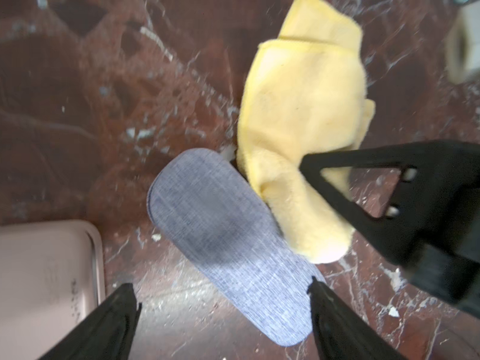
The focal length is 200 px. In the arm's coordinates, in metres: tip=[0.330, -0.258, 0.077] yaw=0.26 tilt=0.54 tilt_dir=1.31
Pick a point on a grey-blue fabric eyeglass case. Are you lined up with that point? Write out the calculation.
Grey-blue fabric eyeglass case: pixel (221, 233)
Spot straight below the gripper: (204, 260)
Error right in the image ≈ 0.011 m
Error up in the image ≈ 0.017 m
Image right, in the arm's axes = (cos(yaw), sin(yaw)) = (cos(0.26), sin(0.26)) = (0.966, 0.257)
Image up, in the arm's axes = (-sin(yaw), cos(yaw)) = (-0.257, 0.966)
Move = error right × image right + error up × image up = 0.011 × (0.966, 0.257) + 0.017 × (-0.257, 0.966) = (0.006, 0.019) m
New position = tip + move = (0.330, -0.258) + (0.006, 0.019) = (0.336, -0.239) m
Length of the move = √(0.006² + 0.019²) = 0.01992 m
Lined up (within 0.02 m)? 0.01992 < 0.02, so yes
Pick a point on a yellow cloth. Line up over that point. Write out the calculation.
Yellow cloth: pixel (302, 109)
Spot straight below the gripper: (204, 260)
Error right in the image ≈ 0.072 m
Error up in the image ≈ 0.098 m
Image right, in the arm's axes = (cos(yaw), sin(yaw)) = (cos(0.26), sin(0.26)) = (0.966, 0.257)
Image up, in the arm's axes = (-sin(yaw), cos(yaw)) = (-0.257, 0.966)
Move = error right × image right + error up × image up = 0.072 × (0.966, 0.257) + 0.098 × (-0.257, 0.966) = (0.044, 0.113) m
New position = tip + move = (0.330, -0.258) + (0.044, 0.113) = (0.374, -0.145) m
Length of the move = √(0.044² + 0.113²) = 0.121 m
Already lined up (within 0.02 m)? 0.121 ≥ 0.02, so no
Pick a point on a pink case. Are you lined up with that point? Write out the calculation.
Pink case: pixel (13, 280)
Spot straight below the gripper: (204, 260)
Error right in the image ≈ -0.101 m
Error up in the image ≈ 0.001 m
Image right, in the arm's axes = (cos(yaw), sin(yaw)) = (cos(0.26), sin(0.26)) = (0.966, 0.257)
Image up, in the arm's axes = (-sin(yaw), cos(yaw)) = (-0.257, 0.966)
Move = error right × image right + error up × image up = -0.101 × (0.966, 0.257) + 0.001 × (-0.257, 0.966) = (-0.098, -0.025) m
New position = tip + move = (0.330, -0.258) + (-0.098, -0.025) = (0.232, -0.283) m
Length of the move = √((-0.098)² + (-0.025)²) = 0.101 m
Lined up (within 0.02 m)? 0.101 ≥ 0.02, so no
